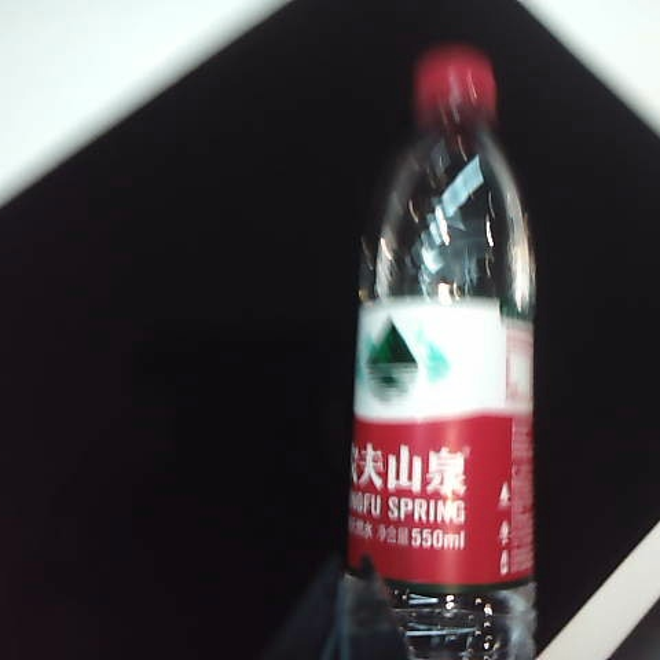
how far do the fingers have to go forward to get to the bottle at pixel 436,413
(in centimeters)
Approx. 9.8 centimeters
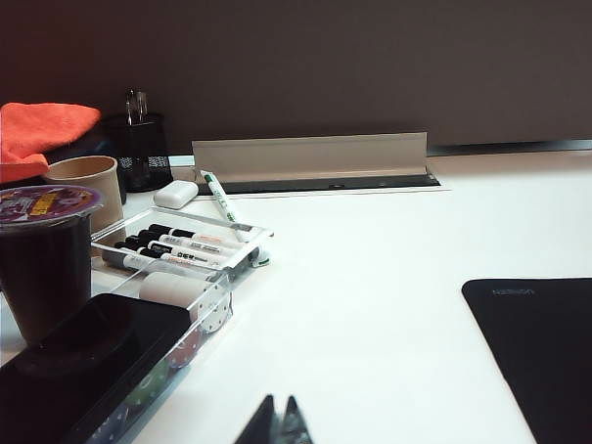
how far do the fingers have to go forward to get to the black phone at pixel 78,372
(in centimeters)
Approx. 11.6 centimeters
